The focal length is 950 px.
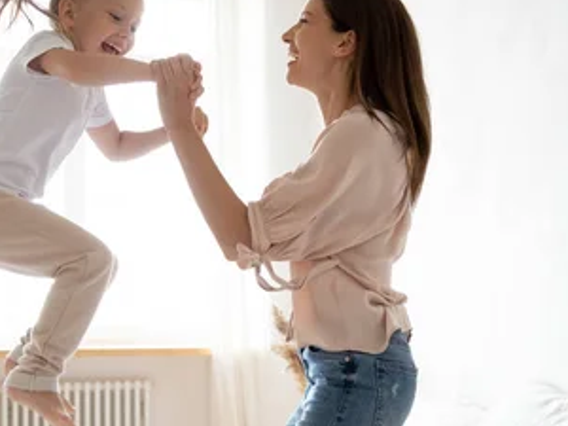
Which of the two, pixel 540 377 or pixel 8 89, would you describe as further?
pixel 540 377

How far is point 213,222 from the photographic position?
1.56m

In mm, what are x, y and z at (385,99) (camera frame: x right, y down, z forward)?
(180, -202, 1694)

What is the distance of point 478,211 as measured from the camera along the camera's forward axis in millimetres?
2676

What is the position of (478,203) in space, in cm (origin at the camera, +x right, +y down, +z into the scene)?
(55, -3, 268)

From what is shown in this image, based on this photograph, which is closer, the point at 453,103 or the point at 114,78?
the point at 114,78

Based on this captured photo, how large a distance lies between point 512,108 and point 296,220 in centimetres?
114

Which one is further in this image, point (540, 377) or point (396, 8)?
point (540, 377)

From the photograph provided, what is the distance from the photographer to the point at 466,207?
9.04ft

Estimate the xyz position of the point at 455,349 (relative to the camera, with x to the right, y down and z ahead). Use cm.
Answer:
(51, 41, 280)

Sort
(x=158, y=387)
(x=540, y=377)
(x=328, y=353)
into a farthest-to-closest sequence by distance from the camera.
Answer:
1. (x=158, y=387)
2. (x=540, y=377)
3. (x=328, y=353)

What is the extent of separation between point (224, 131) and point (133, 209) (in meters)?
0.55

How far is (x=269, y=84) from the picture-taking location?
421 cm

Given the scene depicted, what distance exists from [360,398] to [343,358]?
0.24ft

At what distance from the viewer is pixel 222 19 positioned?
13.6 ft

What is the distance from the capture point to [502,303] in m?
2.51

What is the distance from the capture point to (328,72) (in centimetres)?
178

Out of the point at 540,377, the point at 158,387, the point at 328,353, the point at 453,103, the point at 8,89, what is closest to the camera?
the point at 328,353

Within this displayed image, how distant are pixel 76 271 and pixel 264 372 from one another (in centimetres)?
230

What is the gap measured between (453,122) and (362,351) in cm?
145

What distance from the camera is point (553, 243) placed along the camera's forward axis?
225cm

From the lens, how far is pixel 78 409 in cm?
383

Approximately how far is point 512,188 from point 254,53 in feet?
6.41
